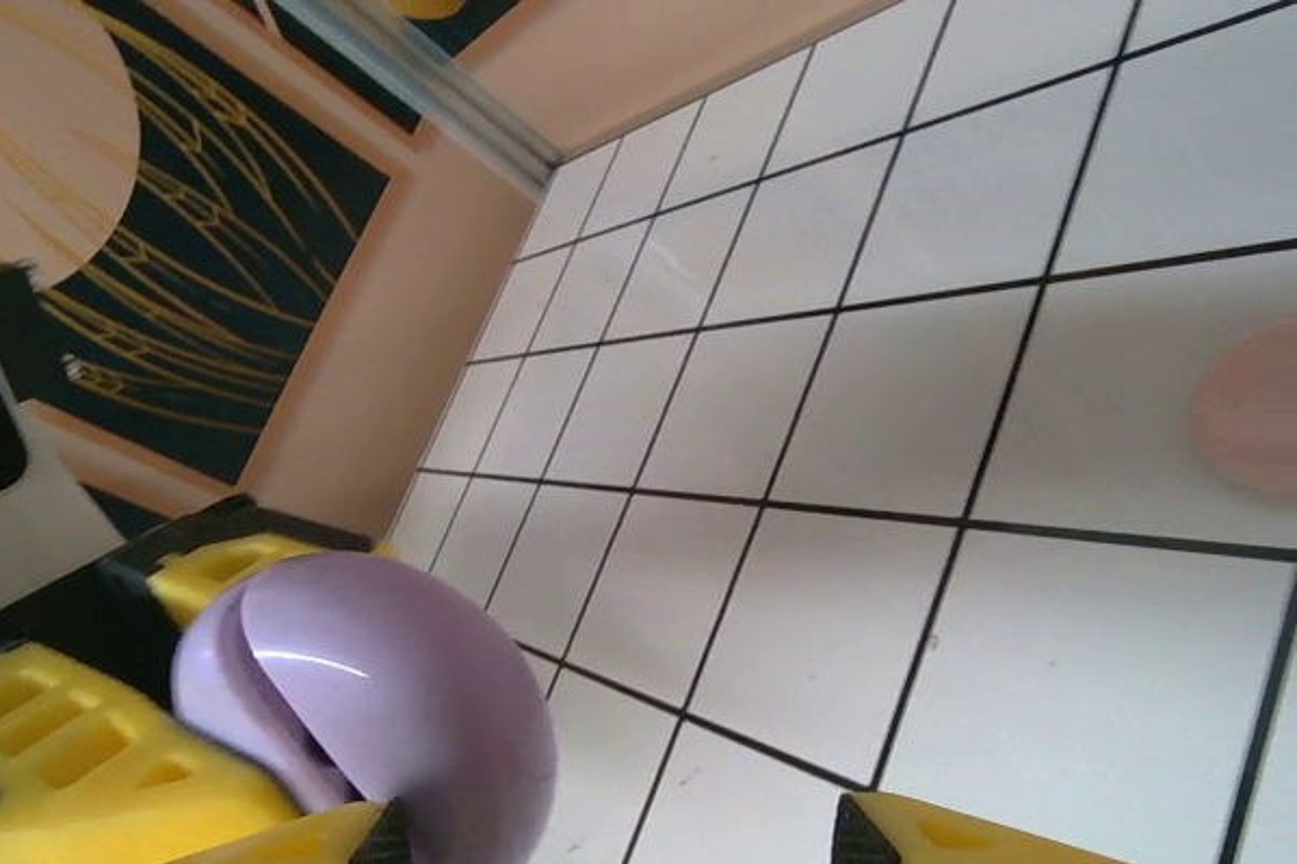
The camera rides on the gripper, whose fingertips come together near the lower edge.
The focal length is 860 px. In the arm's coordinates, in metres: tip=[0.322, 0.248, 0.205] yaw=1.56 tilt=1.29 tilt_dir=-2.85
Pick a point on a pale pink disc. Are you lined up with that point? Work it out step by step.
Pale pink disc: at (1246, 412)
Going straight down, the gripper lands: below the image
Gap right in the image ≈ 0.073 m
Gap up in the image ≈ 0.137 m
Image right, in the arm's axes = (cos(yaw), sin(yaw)) = (cos(1.56), sin(1.56)) = (0.011, 1.000)
Image up, in the arm's axes = (-sin(yaw), cos(yaw)) = (-1.000, 0.011)
Move = gap right * image right + gap up * image up = 0.073 * (0.011, 1.000) + 0.137 * (-1.000, 0.011) = (-0.136, 0.075) m
Target = tip + move = (0.322, 0.248) + (-0.136, 0.075) = (0.186, 0.323) m
Length of the move = sqrt((-0.136)^2 + 0.075^2) = 0.155 m
Lined up (within 0.02 m)? 0.155 >= 0.02, so no
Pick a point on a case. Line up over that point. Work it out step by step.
Case: at (377, 715)
Going straight down, the gripper lands: below the image
Gap right in the image ≈ -0.012 m
Gap up in the image ≈ 0.011 m
Image right, in the arm's axes = (cos(yaw), sin(yaw)) = (cos(1.56), sin(1.56)) = (0.011, 1.000)
Image up, in the arm's axes = (-sin(yaw), cos(yaw)) = (-1.000, 0.011)
Move = gap right * image right + gap up * image up = -0.012 * (0.011, 1.000) + 0.011 * (-1.000, 0.011) = (-0.011, -0.012) m
Target = tip + move = (0.322, 0.248) + (-0.011, -0.012) = (0.311, 0.236) m
Length of the move = sqrt((-0.011)^2 + (-0.012)^2) = 0.016 m
Lined up to begin with (within 0.02 m)? 0.016 < 0.02, so yes
